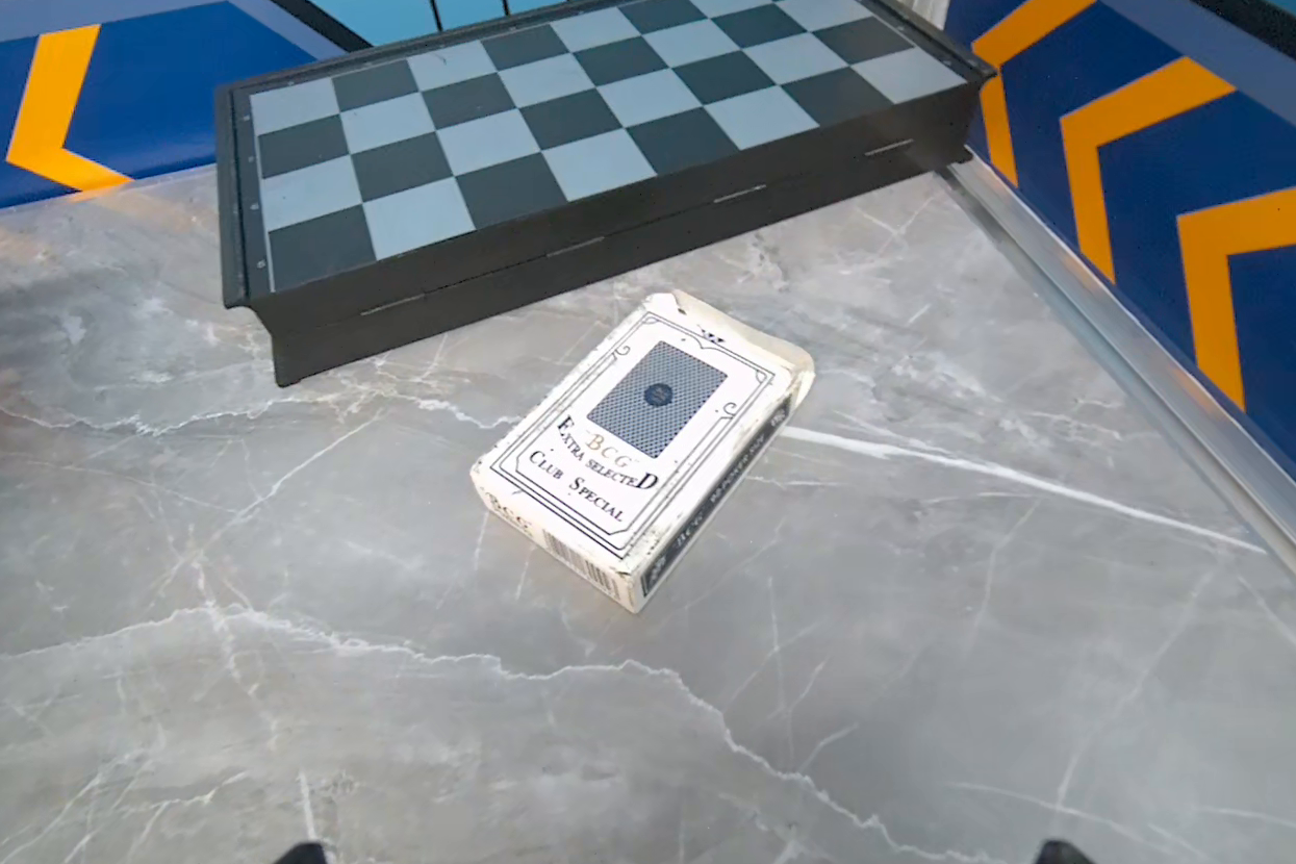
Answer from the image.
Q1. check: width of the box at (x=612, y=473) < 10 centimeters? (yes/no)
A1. yes

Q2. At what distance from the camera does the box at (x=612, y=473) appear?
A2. 8.5 inches

